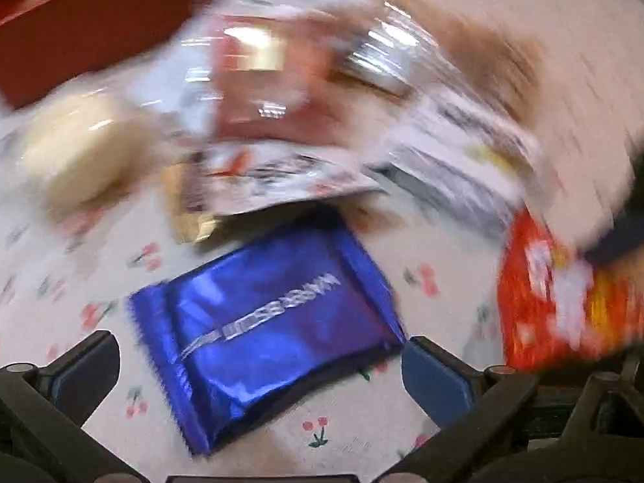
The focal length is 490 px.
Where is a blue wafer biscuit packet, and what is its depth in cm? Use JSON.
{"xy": [272, 332], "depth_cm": 19.8}
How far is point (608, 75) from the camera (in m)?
0.266
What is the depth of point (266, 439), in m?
0.188
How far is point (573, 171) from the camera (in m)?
0.233
